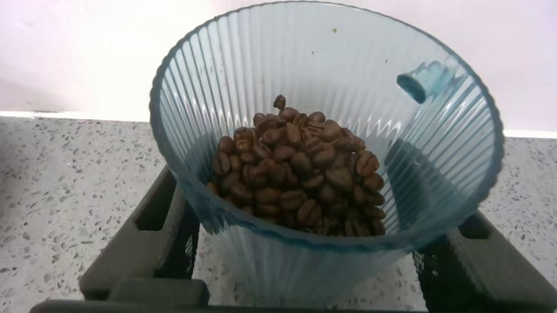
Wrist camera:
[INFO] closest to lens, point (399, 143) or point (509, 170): point (399, 143)
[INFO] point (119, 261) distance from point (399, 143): 11.0 cm
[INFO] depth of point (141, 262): 6.8 cm
